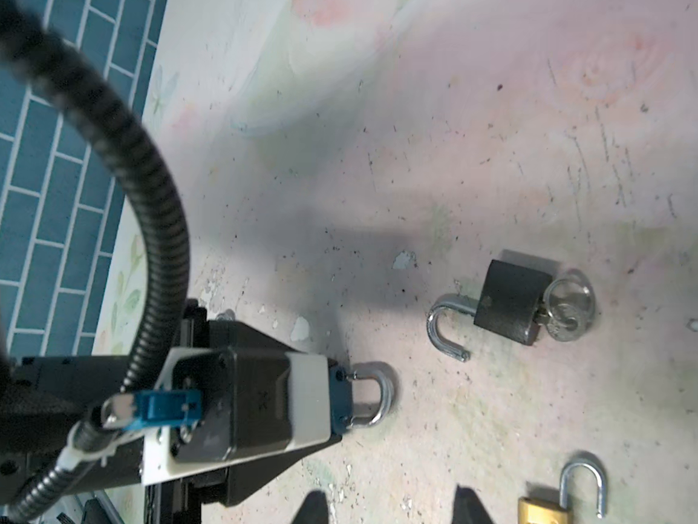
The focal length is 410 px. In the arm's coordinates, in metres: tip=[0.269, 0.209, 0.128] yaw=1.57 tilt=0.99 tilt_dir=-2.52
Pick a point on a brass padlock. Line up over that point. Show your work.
Brass padlock: pixel (545, 520)
Where the gripper would land: (554, 459)
Error right in the image ≈ -0.004 m
Error up in the image ≈ -0.021 m
Image right, in the arm's axes = (cos(yaw), sin(yaw)) = (cos(1.57), sin(1.57)) = (0.001, 1.000)
Image up, in the arm's axes = (-sin(yaw), cos(yaw)) = (-1.000, 0.001)
Move = error right * image right + error up * image up = -0.004 * (0.001, 1.000) + (-0.021) * (-1.000, 0.001) = (0.021, -0.004) m
New position = tip + move = (0.269, 0.209) + (0.021, -0.004) = (0.290, 0.205) m
Distance to move = sqrt(0.021^2 + (-0.004)^2) = 0.021 m
Lined up already (within 0.02 m)? 0.021 >= 0.02, so no
